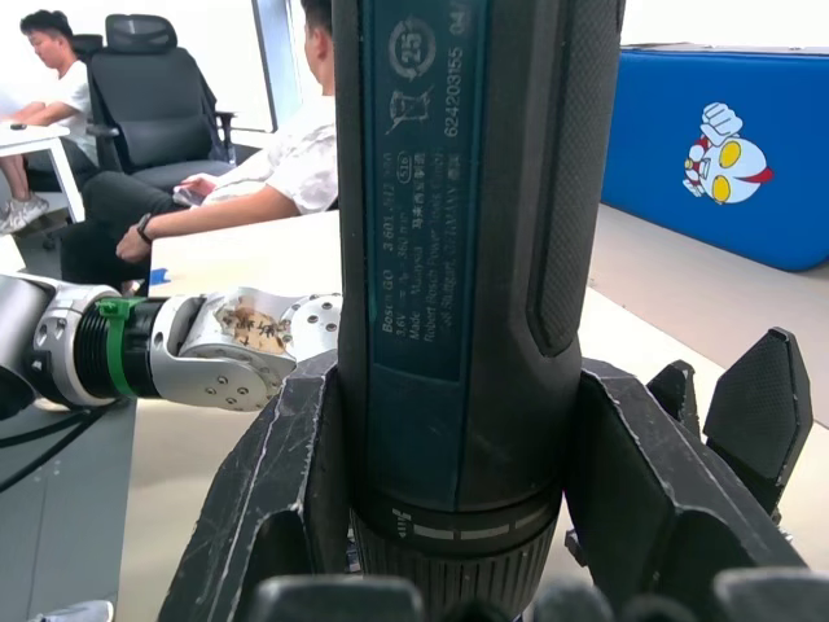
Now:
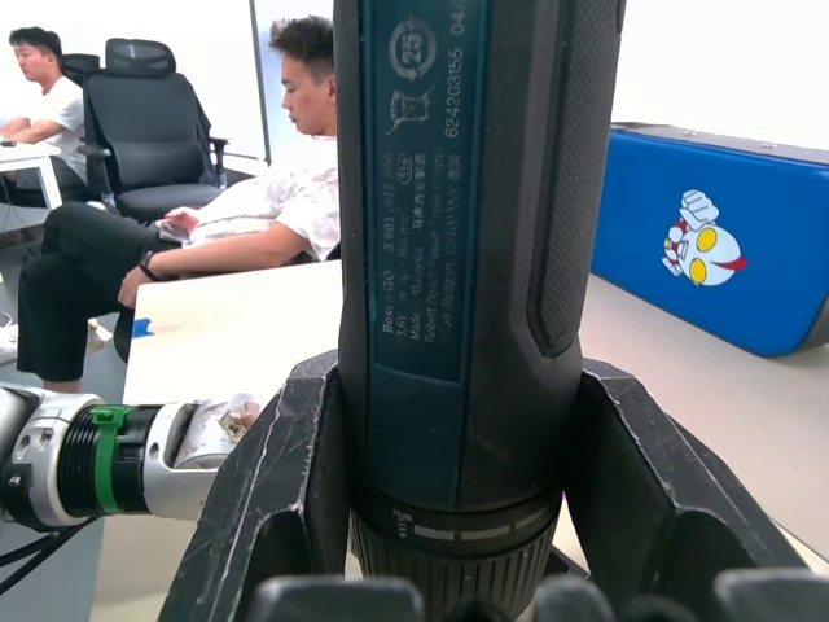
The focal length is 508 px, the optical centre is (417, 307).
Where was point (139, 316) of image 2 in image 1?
[155, 267]
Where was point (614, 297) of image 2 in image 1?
[632, 227]
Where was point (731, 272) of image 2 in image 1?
[756, 186]
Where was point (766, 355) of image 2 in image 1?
[791, 270]
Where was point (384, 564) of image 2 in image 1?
on the gripper
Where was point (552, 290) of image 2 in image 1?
on the gripper
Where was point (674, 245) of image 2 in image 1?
[695, 165]
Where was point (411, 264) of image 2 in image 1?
on the gripper
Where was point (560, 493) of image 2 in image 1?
on the gripper
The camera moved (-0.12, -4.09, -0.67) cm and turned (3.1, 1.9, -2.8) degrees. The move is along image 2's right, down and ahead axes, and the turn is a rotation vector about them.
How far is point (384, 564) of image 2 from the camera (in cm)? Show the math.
In image 1: it moves with the camera, so can't triangulate
Depth by eye ≈ 8.0 cm
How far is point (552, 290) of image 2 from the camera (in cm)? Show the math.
In image 1: it moves with the camera, so can't triangulate
Depth by eye ≈ 6.2 cm
